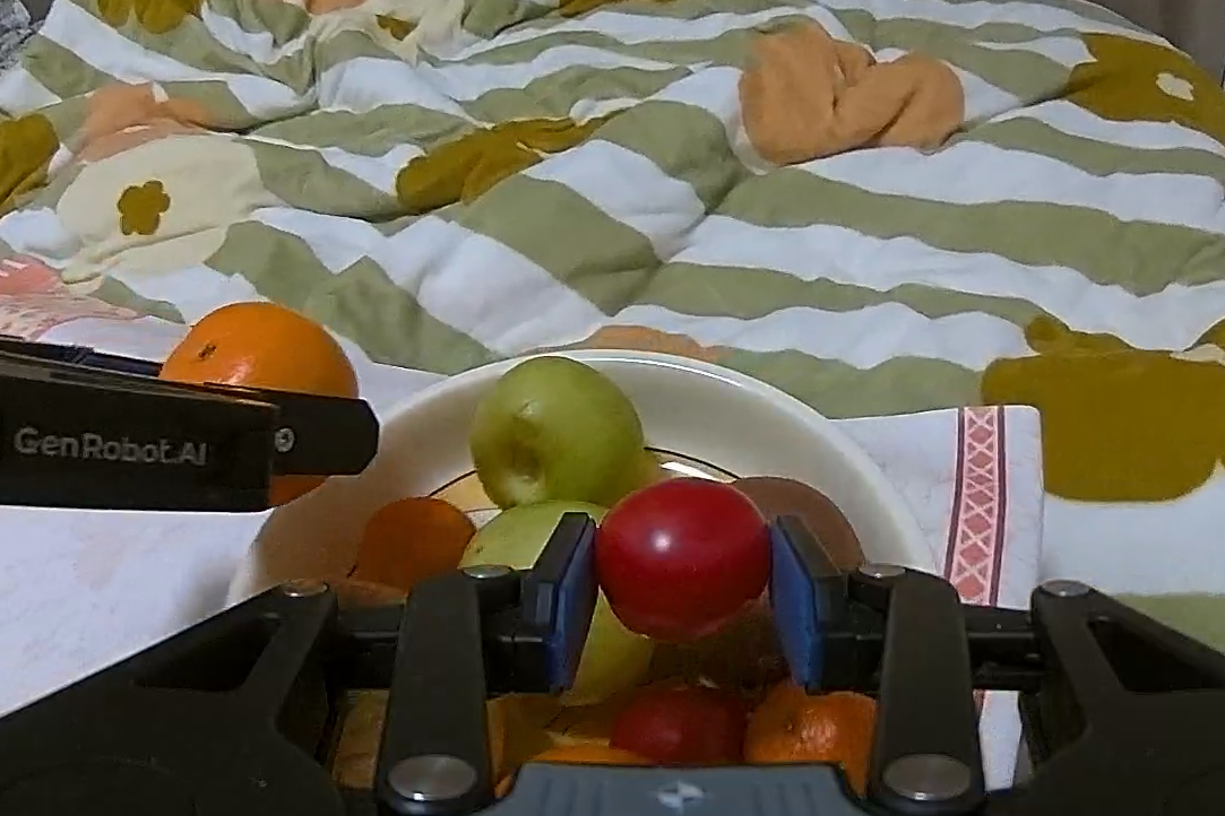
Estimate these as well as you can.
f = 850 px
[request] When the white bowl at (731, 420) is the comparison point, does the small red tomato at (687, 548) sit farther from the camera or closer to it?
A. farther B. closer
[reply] B.
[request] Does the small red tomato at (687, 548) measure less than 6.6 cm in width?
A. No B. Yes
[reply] B.
